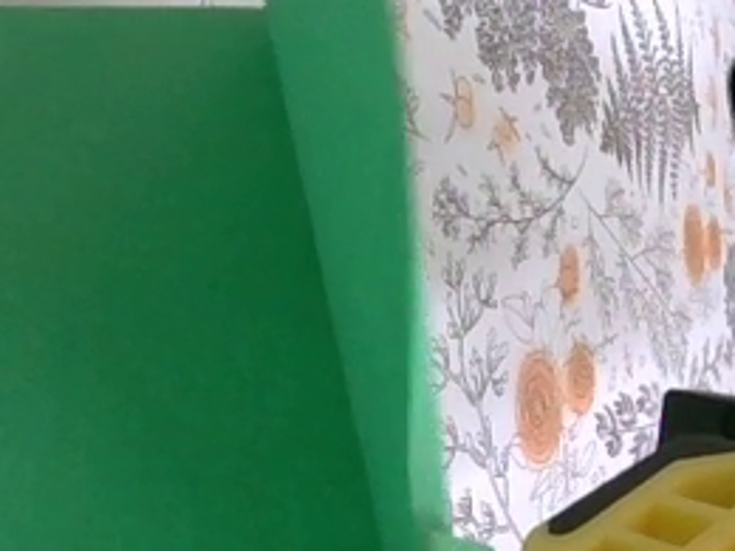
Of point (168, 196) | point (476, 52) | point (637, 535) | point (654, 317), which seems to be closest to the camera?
point (637, 535)

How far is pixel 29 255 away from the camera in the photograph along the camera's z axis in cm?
18.0

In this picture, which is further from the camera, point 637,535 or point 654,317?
point 654,317

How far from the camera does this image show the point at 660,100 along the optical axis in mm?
510

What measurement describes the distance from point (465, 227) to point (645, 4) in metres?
0.219

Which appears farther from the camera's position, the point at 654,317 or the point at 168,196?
the point at 654,317

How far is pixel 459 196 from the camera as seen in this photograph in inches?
12.87

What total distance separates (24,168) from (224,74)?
0.041 metres

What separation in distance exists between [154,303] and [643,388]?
1.038 ft

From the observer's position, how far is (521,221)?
36.5cm

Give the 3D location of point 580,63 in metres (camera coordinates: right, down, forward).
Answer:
(0.082, -0.080, 0.422)

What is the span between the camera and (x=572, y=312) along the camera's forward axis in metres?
0.399

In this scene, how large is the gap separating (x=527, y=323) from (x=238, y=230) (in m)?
0.182

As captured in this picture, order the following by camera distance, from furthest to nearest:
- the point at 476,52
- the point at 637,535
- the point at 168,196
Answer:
the point at 476,52, the point at 168,196, the point at 637,535

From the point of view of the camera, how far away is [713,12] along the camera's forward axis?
60.3 centimetres

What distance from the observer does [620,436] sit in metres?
0.439

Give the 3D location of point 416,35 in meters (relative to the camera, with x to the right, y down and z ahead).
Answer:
(0.014, -0.066, 0.311)

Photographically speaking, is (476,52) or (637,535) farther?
(476,52)

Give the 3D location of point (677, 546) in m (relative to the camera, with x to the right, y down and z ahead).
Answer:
(0.040, 0.035, 0.139)

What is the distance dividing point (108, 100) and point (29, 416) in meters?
0.055

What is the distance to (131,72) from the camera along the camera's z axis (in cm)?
19.8

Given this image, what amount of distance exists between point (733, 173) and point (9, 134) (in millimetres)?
524

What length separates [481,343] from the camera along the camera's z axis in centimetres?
33.4
